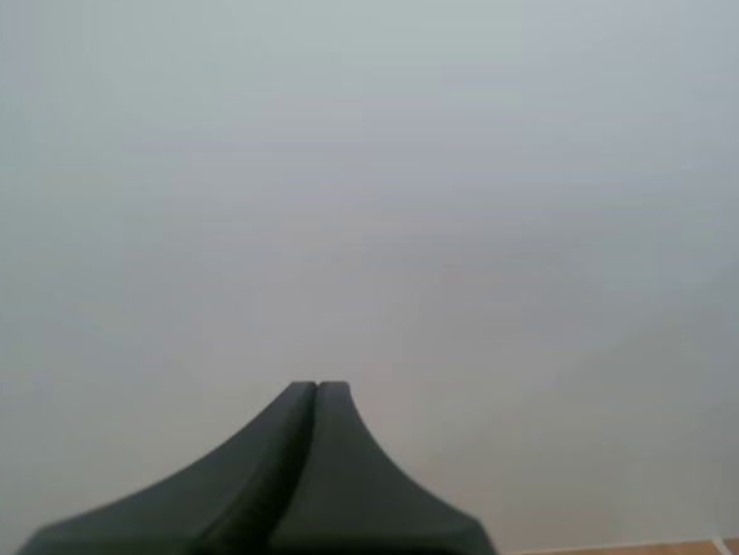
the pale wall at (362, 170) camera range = 38.8 centimetres
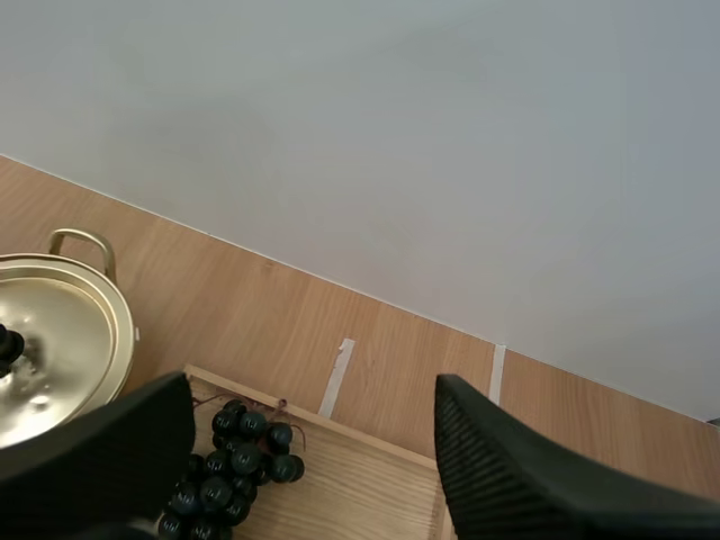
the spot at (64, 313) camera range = 33.9 centimetres
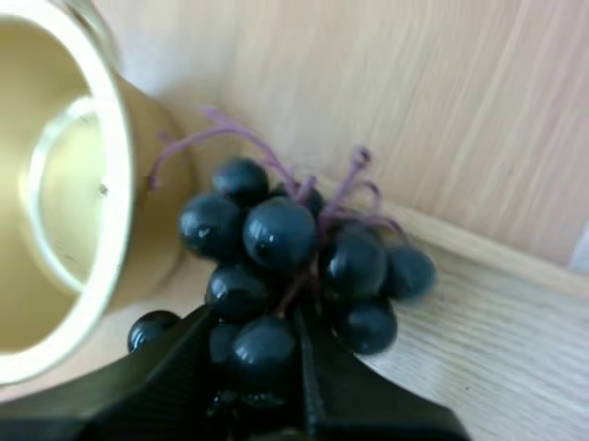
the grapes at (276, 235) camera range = 10.1 centimetres
